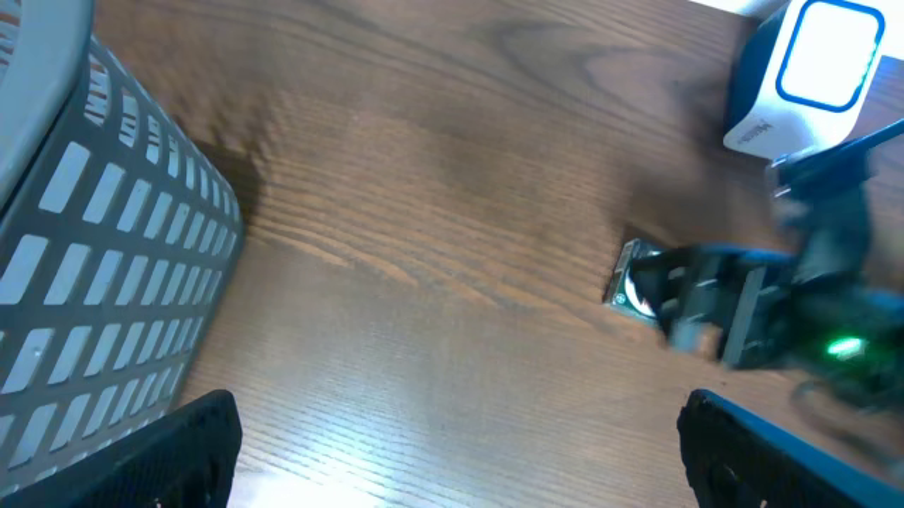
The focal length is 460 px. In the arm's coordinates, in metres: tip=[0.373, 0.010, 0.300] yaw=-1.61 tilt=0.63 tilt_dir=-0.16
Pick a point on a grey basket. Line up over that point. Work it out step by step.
Grey basket: at (120, 220)
Going straight down, the gripper lands at: (422, 353)
Gap right in the image ≈ -0.142 m
Gap up in the image ≈ 0.065 m
Image right, in the arm's axes = (cos(yaw), sin(yaw)) = (cos(-1.61), sin(-1.61)) = (-0.039, -0.999)
Image up, in the arm's axes = (-sin(yaw), cos(yaw)) = (0.999, -0.039)
Move = gap right · image right + gap up · image up = -0.142 · (-0.039, -0.999) + 0.065 · (0.999, -0.039) = (0.070, 0.139) m
Target = tip + move = (0.373, 0.010) + (0.070, 0.139) = (0.443, 0.149) m
Distance to move = √(0.070² + 0.139²) = 0.156 m
Lined up before the move (within 0.02 m)? 0.156 ≥ 0.02, so no
